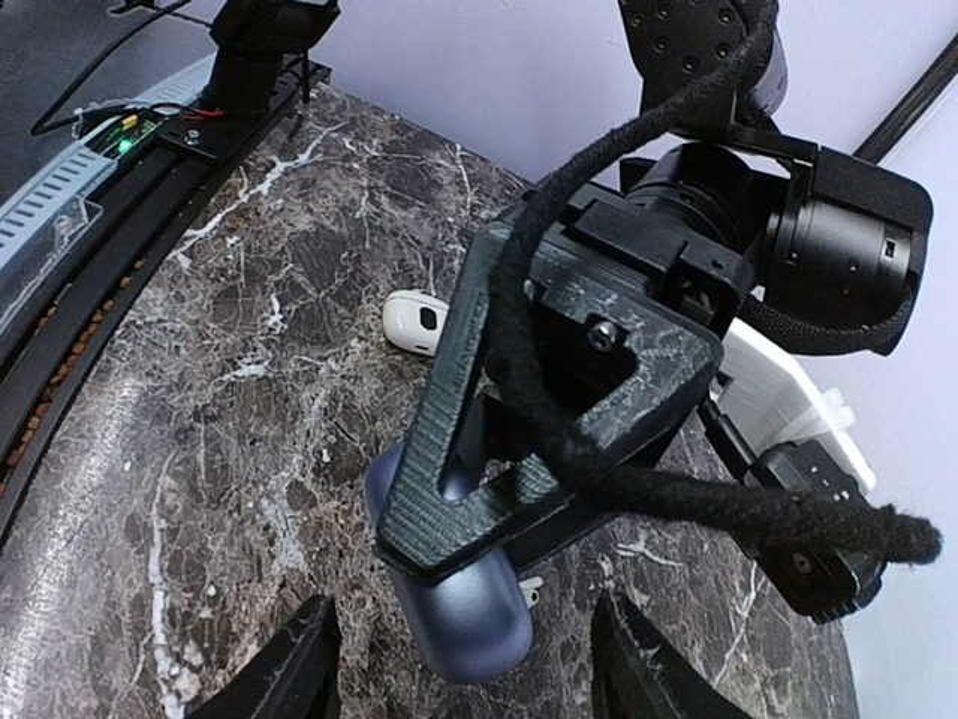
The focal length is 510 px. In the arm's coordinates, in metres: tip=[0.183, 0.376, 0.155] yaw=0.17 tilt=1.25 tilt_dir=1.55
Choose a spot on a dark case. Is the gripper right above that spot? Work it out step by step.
Dark case: at (455, 614)
Spot straight below the gripper: (463, 622)
Error right in the image ~ -0.001 m
Error up in the image ~ 0.001 m
Image right, in the arm's axes = (cos(yaw), sin(yaw)) = (cos(0.17), sin(0.17)) = (0.986, 0.169)
Image up, in the arm's axes = (-sin(yaw), cos(yaw)) = (-0.169, 0.986)
Move = error right * image right + error up * image up = -0.001 * (0.986, 0.169) + 0.001 * (-0.169, 0.986) = (-0.001, 0.001) m
Target = tip + move = (0.183, 0.376) + (-0.001, 0.001) = (0.182, 0.377) m
Distance to move = sqrt((-0.001)**2 + 0.001**2) = 0.001 m
Lined up (within 0.02 m)? 0.001 < 0.02, so yes
